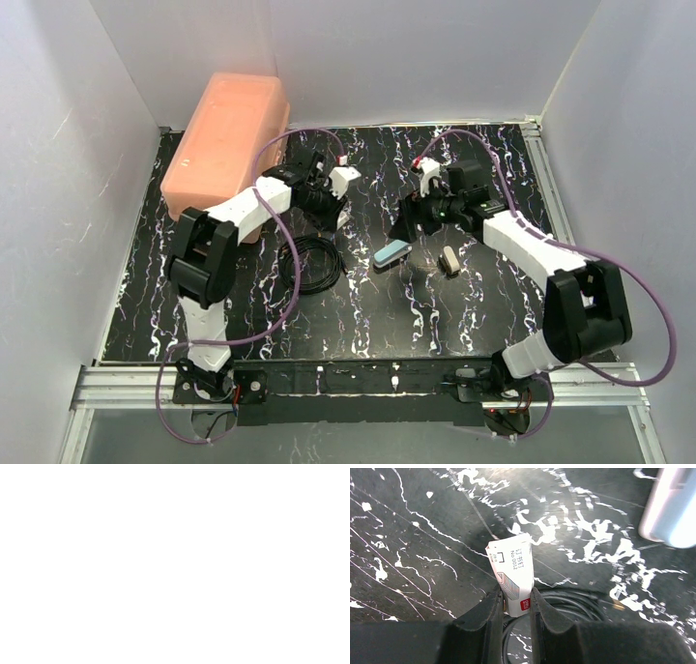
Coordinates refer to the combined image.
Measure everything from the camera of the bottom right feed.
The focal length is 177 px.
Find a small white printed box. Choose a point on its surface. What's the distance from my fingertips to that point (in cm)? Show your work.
Where the fingertips would meet: pixel (517, 589), depth ≈ 14.9 cm
Small white printed box: pixel (513, 572), depth ≈ 12.1 cm
Ahead = object depth − fingertip depth = 12.1 − 14.9 = -2.8 cm
Right of the fingertips ≈ -0.2 cm
Down from the fingertips ≈ -1.4 cm
Distance = √(ahead² + right² + down²) = √((-2.8)² + (-0.2)² + (-1.4)²) = 3.1 cm
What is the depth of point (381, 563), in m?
0.151
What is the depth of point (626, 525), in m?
0.169
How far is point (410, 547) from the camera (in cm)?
14.9
